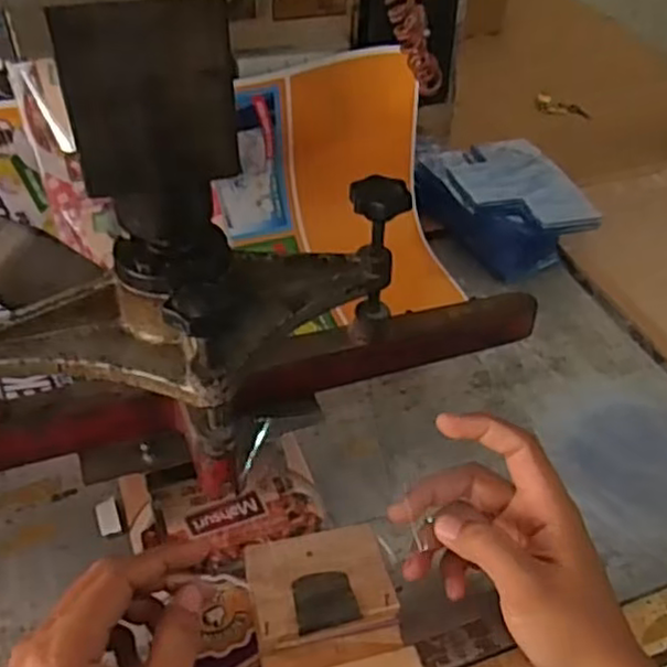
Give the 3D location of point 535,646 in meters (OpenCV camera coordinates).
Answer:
(0.103, 0.160, 0.362)

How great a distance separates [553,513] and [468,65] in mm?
830

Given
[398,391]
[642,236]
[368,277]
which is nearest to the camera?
[368,277]

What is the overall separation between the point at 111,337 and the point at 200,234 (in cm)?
7.6

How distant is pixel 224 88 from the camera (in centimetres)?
33.4

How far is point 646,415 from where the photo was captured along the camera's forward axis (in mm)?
551

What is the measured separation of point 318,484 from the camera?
50.8 centimetres

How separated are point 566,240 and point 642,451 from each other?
0.269 metres

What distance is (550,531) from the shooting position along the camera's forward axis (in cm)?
37.4

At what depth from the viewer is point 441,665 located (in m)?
0.404

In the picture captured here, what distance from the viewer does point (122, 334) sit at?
0.411 m

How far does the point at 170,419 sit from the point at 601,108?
74.8 centimetres

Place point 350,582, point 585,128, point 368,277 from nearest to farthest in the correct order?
1. point 350,582
2. point 368,277
3. point 585,128

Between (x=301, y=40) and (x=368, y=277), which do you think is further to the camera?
(x=301, y=40)

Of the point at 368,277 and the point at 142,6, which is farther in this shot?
the point at 368,277

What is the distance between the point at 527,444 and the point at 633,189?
1.735 feet

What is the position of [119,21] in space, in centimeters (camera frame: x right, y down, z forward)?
(-8.2, -11.9, 30.2)

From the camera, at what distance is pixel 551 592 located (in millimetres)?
350

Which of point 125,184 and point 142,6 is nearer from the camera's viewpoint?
point 142,6

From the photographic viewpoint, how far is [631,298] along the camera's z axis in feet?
2.175

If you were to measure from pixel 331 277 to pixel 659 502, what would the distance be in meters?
0.271

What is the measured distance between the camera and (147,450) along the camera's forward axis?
470mm

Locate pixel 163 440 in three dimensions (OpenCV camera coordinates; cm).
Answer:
(-11.0, 7.1, 48.6)
